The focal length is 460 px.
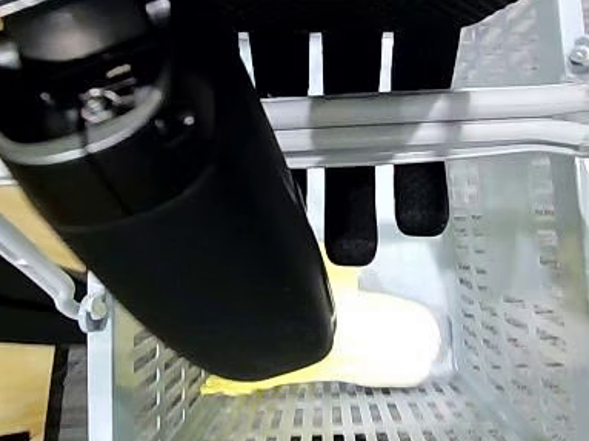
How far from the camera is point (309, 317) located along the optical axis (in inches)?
3.79

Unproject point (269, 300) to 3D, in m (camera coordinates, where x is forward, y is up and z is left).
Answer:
(0.087, -0.014, 0.004)

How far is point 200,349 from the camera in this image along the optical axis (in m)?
0.09

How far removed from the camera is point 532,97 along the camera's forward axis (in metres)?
0.09

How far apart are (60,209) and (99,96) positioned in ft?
0.06

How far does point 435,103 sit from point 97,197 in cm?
7.0

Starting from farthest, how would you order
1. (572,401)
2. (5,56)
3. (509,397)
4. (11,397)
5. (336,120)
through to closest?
(11,397), (509,397), (572,401), (336,120), (5,56)

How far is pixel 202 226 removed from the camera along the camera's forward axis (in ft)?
0.23

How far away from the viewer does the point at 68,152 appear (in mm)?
58

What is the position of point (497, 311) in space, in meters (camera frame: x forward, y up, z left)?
(0.328, -0.063, -0.143)

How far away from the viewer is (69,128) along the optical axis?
6.3 cm

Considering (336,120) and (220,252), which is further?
(336,120)

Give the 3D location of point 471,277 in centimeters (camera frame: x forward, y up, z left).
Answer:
(38.3, -4.7, -14.7)

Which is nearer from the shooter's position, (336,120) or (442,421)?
(336,120)

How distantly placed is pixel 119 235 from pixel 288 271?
0.100 ft

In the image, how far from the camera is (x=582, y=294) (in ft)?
0.73

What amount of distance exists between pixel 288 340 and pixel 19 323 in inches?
22.87

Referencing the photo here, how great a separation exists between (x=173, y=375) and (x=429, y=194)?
0.25 metres

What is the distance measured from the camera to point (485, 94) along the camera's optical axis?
0.10 m

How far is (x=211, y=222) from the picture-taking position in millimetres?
69

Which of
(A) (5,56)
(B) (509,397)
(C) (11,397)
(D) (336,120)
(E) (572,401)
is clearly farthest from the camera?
(C) (11,397)

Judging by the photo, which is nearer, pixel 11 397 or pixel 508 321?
pixel 508 321
